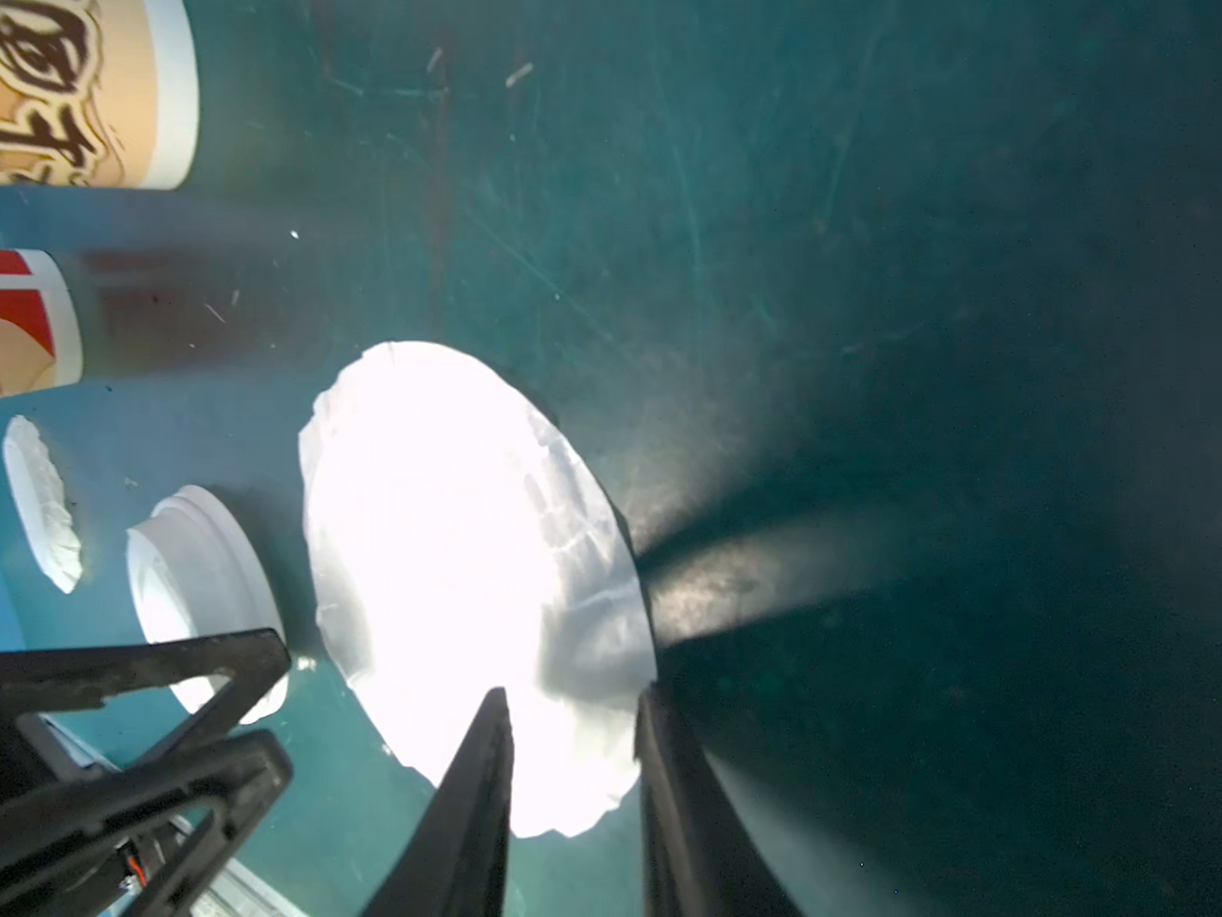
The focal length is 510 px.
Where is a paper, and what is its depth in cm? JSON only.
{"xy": [470, 555], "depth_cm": 11.6}
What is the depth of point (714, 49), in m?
0.072
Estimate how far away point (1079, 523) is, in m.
0.061
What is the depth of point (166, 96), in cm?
13.8
